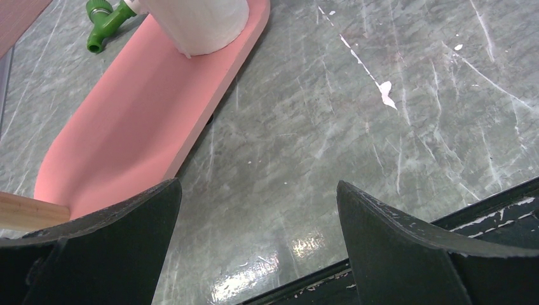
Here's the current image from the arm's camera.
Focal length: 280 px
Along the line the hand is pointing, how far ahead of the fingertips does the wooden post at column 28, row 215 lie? About 0.031 m
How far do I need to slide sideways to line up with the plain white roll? Left 0.064 m
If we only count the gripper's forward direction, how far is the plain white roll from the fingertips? About 0.203 m
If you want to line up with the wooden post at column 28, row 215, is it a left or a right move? Left
